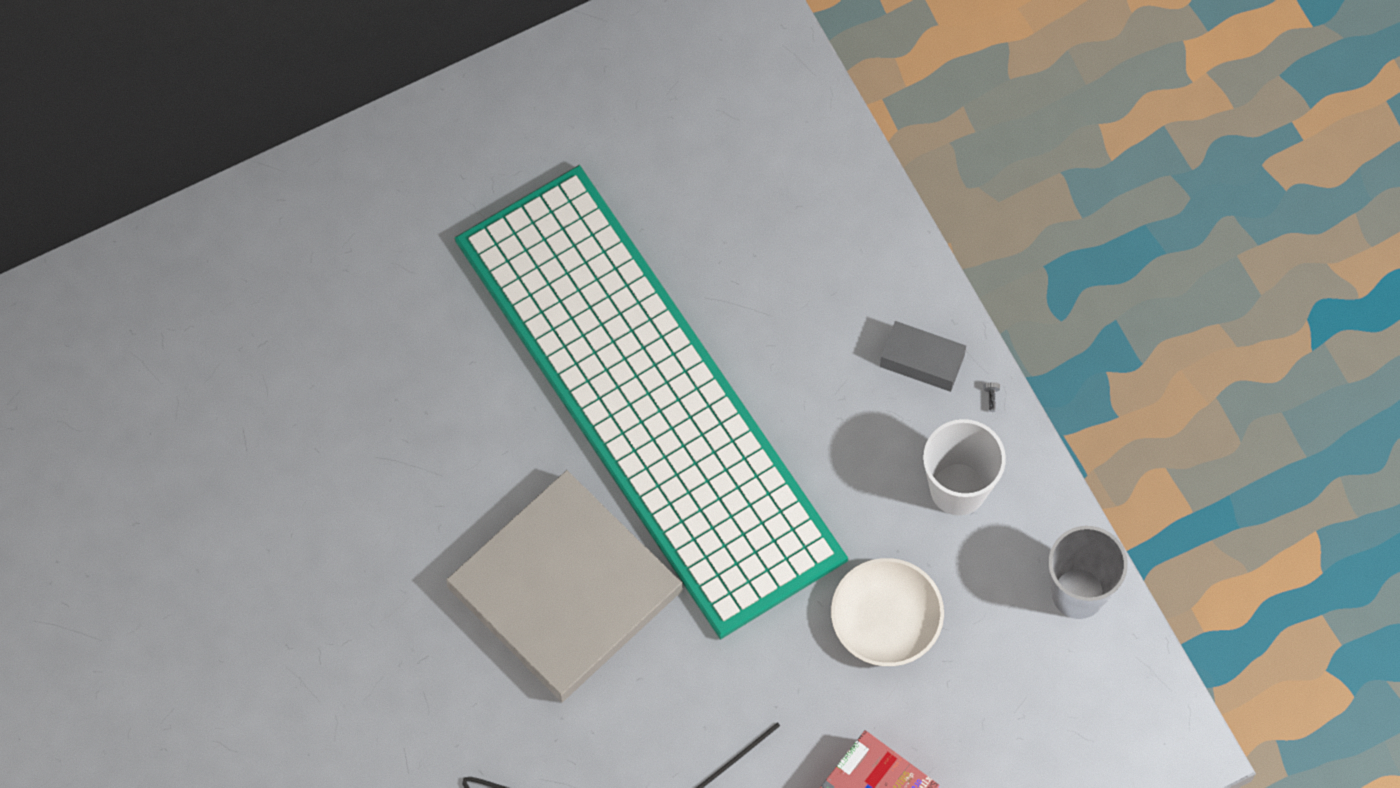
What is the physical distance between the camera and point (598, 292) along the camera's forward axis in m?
3.255

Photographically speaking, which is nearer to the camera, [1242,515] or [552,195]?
[552,195]

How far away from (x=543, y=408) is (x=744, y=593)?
246 mm

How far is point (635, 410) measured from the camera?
3.219m

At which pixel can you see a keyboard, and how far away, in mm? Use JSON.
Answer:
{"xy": [651, 401], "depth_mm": 3220}

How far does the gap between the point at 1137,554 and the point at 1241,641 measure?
142 millimetres

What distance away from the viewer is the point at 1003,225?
405.2 centimetres

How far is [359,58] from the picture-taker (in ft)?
10.652

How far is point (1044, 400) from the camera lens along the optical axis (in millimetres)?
3982

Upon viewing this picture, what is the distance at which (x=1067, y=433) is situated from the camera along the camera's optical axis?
3969 mm

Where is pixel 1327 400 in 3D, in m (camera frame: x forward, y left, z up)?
(3.982, -0.671, -0.007)

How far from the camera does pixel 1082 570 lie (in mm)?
3181

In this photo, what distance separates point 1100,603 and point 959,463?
189 mm

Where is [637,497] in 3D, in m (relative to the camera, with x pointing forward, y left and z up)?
(3.193, 0.054, -0.089)

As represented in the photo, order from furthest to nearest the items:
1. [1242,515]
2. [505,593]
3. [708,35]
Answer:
[1242,515], [708,35], [505,593]

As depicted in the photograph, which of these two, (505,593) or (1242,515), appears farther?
(1242,515)

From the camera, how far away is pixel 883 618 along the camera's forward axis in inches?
124.65

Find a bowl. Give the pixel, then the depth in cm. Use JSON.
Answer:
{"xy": [887, 612], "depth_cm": 316.8}

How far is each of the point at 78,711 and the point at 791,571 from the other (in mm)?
614
